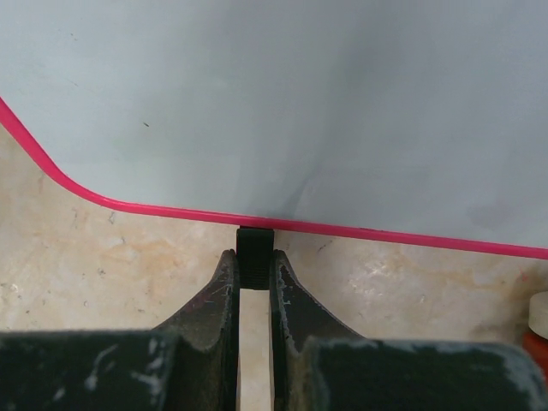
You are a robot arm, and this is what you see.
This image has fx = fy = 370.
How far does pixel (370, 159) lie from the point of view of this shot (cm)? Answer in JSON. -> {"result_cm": 15.5}
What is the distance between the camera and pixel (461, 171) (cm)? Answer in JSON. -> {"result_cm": 15.3}
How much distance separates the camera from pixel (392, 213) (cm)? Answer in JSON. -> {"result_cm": 15.8}
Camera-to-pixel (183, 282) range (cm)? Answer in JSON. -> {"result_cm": 17.3}
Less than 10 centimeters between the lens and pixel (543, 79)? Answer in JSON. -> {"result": false}
